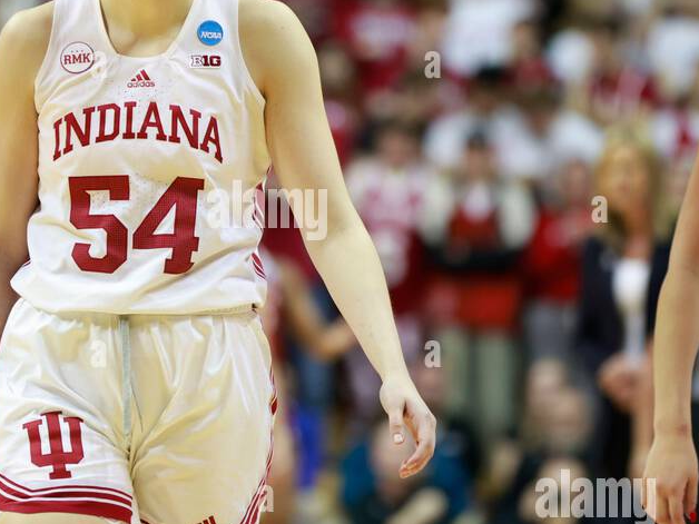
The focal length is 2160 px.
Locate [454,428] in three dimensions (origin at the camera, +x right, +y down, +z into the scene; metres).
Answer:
(0.55, 0.88, 11.38)

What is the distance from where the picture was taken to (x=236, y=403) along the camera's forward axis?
15.3ft

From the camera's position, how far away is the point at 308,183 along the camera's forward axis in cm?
481

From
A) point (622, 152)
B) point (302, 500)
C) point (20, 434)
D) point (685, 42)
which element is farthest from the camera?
point (685, 42)

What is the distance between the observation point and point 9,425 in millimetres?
4542

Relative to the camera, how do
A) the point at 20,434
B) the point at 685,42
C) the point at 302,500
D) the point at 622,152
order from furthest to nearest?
the point at 685,42, the point at 302,500, the point at 622,152, the point at 20,434

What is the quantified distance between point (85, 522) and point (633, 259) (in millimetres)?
4167

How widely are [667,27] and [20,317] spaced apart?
9040 millimetres

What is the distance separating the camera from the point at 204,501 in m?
4.65

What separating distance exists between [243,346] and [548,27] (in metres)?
9.31

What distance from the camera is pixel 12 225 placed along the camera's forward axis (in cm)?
484

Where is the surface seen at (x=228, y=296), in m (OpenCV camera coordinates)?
(-0.26, 0.07, 4.68)

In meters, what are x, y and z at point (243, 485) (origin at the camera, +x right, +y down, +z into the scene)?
(-0.23, 0.49, 4.71)

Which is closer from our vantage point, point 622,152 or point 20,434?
point 20,434

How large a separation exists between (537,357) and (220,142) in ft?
23.4

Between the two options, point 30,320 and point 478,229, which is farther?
point 478,229

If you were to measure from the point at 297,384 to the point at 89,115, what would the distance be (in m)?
7.21

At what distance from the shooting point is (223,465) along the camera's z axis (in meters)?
4.67

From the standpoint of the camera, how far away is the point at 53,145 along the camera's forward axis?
4709mm

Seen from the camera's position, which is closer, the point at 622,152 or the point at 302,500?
the point at 622,152

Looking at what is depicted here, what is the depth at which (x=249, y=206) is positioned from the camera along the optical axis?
478 centimetres

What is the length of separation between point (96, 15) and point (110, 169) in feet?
1.27

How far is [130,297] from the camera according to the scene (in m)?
4.59
